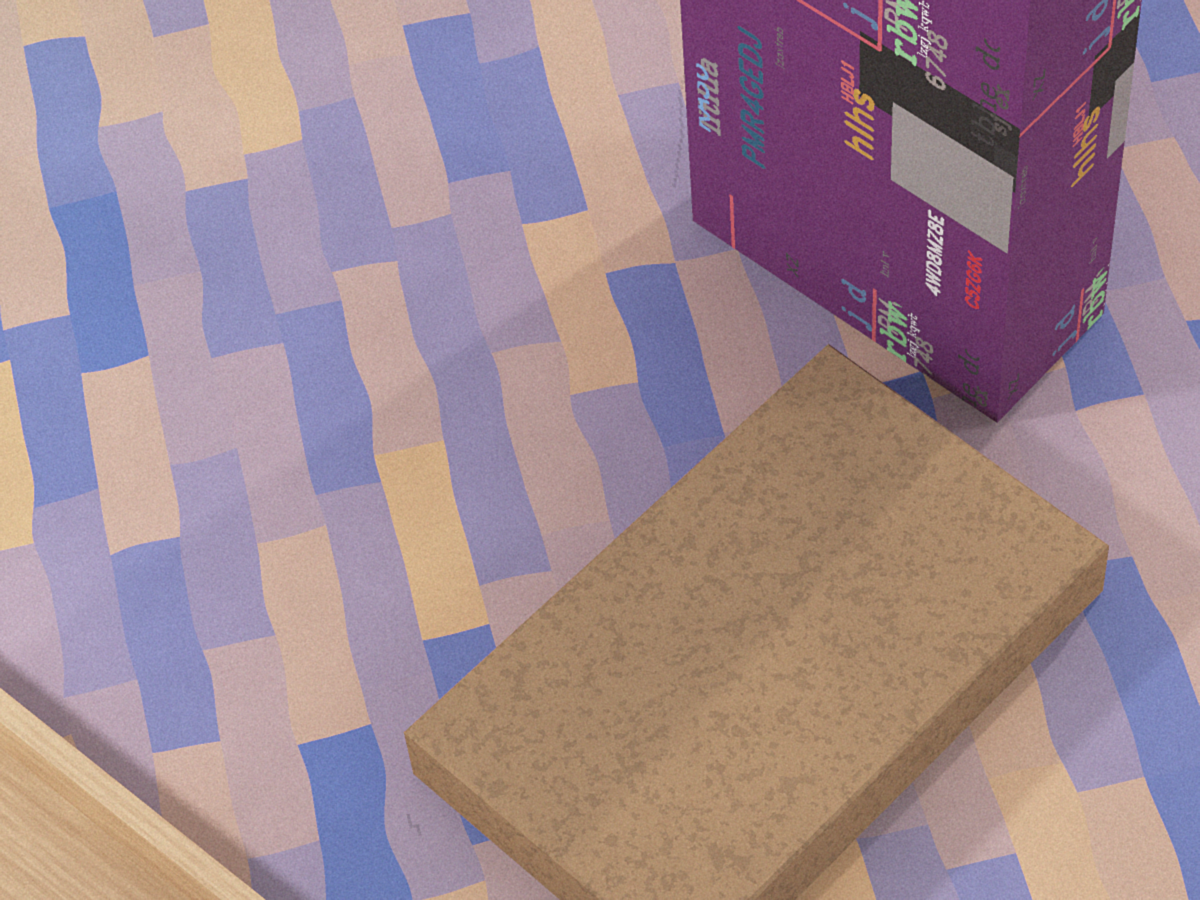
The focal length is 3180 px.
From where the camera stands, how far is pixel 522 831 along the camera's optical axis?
666mm

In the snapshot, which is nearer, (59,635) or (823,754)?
(823,754)

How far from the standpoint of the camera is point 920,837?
26.87 inches

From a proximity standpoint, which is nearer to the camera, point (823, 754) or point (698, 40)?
point (823, 754)

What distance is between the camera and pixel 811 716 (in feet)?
2.221

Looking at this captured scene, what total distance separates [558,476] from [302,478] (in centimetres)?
6.0

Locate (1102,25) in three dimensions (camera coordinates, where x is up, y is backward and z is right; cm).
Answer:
(8.7, -65.4, 10.3)

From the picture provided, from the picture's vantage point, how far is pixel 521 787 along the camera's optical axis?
0.672 m

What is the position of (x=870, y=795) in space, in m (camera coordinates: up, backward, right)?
(-0.073, -0.672, 0.057)

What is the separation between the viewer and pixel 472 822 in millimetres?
688

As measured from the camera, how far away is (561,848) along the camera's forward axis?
26.10 inches

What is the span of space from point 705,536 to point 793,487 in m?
0.023

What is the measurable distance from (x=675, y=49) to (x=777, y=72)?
110mm

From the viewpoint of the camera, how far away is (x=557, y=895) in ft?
2.223

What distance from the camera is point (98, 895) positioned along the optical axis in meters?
0.683

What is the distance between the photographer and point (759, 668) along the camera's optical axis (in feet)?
2.244

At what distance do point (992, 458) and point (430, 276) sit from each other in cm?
14.4

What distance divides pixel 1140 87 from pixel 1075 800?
0.659ft

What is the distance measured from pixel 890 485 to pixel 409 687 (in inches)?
4.58

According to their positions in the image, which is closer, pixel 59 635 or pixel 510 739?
pixel 510 739

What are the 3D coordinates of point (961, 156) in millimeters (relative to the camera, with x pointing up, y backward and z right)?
(62, -673, 76)
